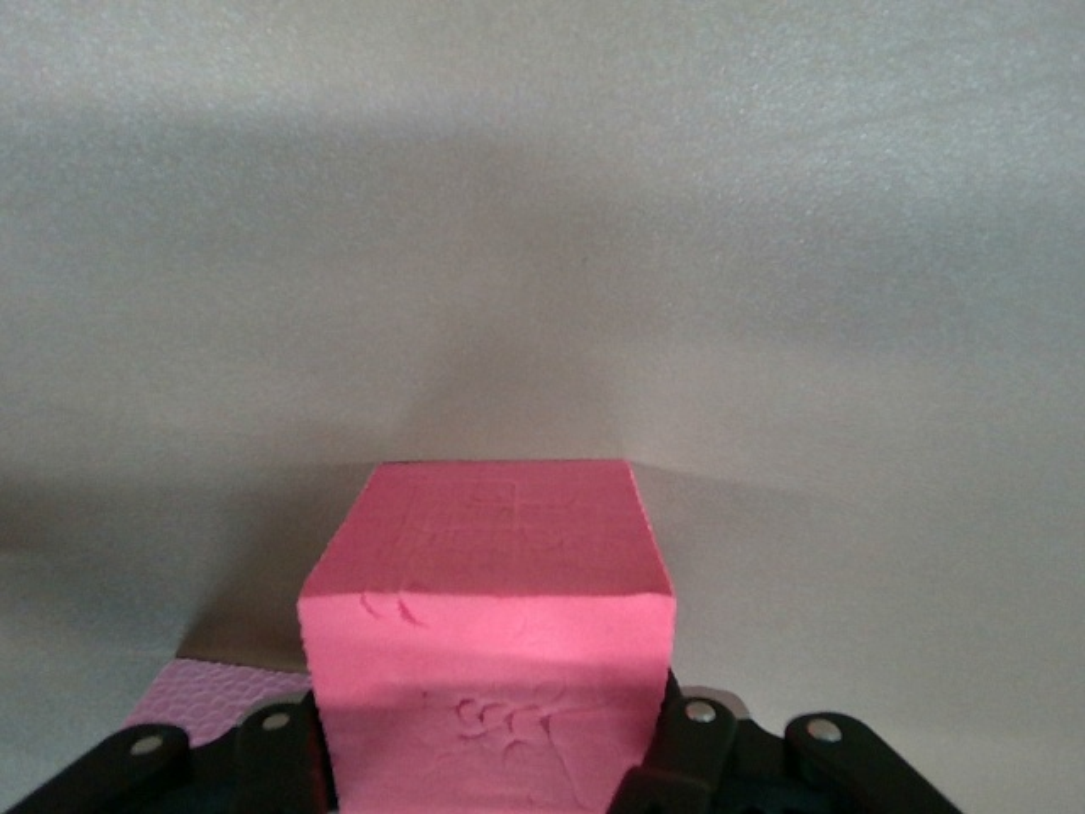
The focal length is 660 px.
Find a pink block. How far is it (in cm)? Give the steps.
Location: (487, 602)
Edge pixels: (304, 640), (672, 635)
Span in pixels = √((672 - 304)² + (640 - 635)²) = 368 px
Actual span ≈ 6.1 cm
Distance from the camera = focal length · actual span / span in pixels = 660 · 6.1 / 368 = 10.9 cm
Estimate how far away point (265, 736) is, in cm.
10.7
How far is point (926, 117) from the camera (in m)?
0.133
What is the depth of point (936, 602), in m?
0.175
